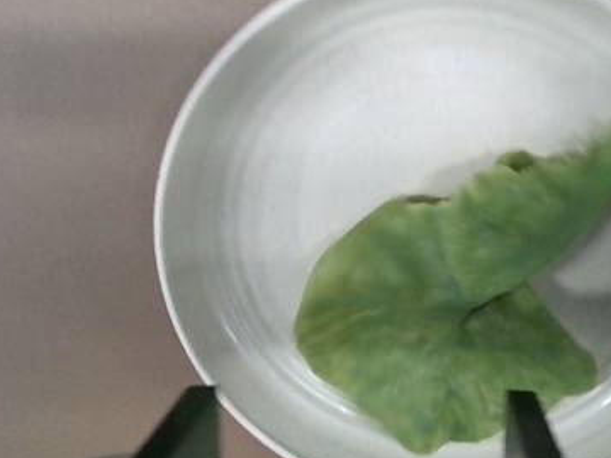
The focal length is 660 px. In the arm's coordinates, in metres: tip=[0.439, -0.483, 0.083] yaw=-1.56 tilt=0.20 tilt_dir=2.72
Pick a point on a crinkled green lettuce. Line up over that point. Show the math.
Crinkled green lettuce: pixel (421, 319)
Spot straight below the gripper: (391, 301)
Offset right in the picture ≈ 0.011 m
Offset up in the picture ≈ -0.007 m
Picture right, in the arm's axes = (cos(yaw), sin(yaw)) = (cos(-1.56), sin(-1.56)) = (0.011, -1.000)
Picture up, in the arm's axes = (-sin(yaw), cos(yaw)) = (1.000, 0.011)
Move = offset right × picture right + offset up × picture up = 0.011 × (0.011, -1.000) + (-0.007) × (1.000, 0.011) = (-0.007, -0.011) m
Goal = tip + move = (0.439, -0.483) + (-0.007, -0.011) = (0.432, -0.494) m
Length of the move = √((-0.007)² + (-0.011)²) = 0.013 m
Already lined up (within 0.02 m)? 0.013 < 0.02, so yes
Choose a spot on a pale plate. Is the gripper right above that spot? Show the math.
Pale plate: pixel (387, 78)
Spot straight below the gripper: (391, 301)
Offset right in the picture ≈ 0.001 m
Offset up in the picture ≈ 0.080 m
Picture right, in the arm's axes = (cos(yaw), sin(yaw)) = (cos(-1.56), sin(-1.56)) = (0.011, -1.000)
Picture up, in the arm's axes = (-sin(yaw), cos(yaw)) = (1.000, 0.011)
Move = offset right × picture right + offset up × picture up = 0.001 × (0.011, -1.000) + 0.080 × (1.000, 0.011) = (0.080, 0.000) m
Goal = tip + move = (0.439, -0.483) + (0.080, 0.000) = (0.519, -0.483) m
Length of the move = √(0.080² + 0.000²) = 0.080 m
Lined up (within 0.02 m)? 0.080 ≥ 0.02, so no
